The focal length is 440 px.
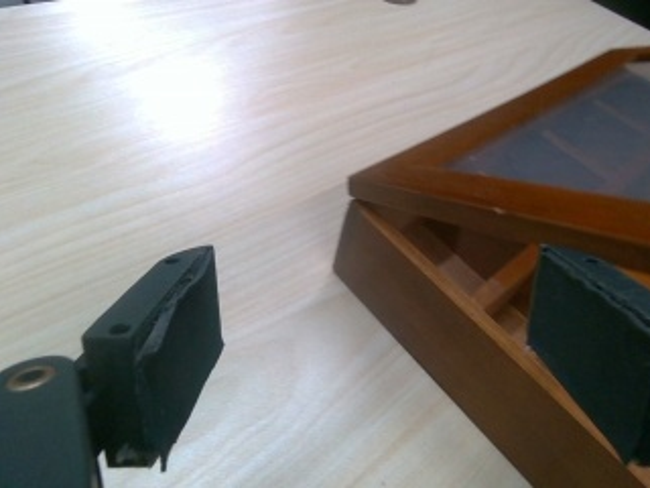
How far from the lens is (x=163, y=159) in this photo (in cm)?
26.4

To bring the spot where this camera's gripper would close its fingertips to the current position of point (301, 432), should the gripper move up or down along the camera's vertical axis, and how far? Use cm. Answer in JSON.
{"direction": "down", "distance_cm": 6.9}

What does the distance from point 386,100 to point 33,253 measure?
9.87 inches

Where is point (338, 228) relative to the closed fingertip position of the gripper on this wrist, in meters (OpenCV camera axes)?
(-0.004, -0.016, 0.136)

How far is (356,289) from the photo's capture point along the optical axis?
0.726 feet

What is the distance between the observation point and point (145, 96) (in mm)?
298

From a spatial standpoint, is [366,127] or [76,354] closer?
[76,354]

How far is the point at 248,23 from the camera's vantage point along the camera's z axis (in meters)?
0.377

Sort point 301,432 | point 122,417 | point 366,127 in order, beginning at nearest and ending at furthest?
point 122,417 < point 301,432 < point 366,127

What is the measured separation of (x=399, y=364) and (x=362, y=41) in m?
0.295

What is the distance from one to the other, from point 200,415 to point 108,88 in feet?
0.759

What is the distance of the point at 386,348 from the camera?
0.682 feet

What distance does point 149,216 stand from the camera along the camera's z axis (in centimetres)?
23.7

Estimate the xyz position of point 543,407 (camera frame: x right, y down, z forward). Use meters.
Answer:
(0.080, 0.060, 0.160)

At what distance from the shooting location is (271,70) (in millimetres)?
337

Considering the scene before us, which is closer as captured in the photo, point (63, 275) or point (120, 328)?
point (120, 328)

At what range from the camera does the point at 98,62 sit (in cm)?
31.4

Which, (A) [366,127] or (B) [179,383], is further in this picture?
(A) [366,127]

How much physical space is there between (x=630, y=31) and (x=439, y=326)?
1.672ft

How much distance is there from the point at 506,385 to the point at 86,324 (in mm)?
179

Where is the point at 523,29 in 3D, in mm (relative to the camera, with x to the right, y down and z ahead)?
(206, -222, 452)

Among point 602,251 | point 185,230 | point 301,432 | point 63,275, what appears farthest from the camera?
point 185,230

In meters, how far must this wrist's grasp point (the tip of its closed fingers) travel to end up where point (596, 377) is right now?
0.055

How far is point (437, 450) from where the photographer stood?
0.183m

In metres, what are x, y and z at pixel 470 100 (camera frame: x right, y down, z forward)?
(0.117, -0.115, 0.352)

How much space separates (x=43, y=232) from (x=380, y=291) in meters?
0.170

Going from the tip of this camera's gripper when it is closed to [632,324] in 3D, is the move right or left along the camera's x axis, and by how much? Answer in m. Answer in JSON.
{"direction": "right", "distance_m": 0.037}
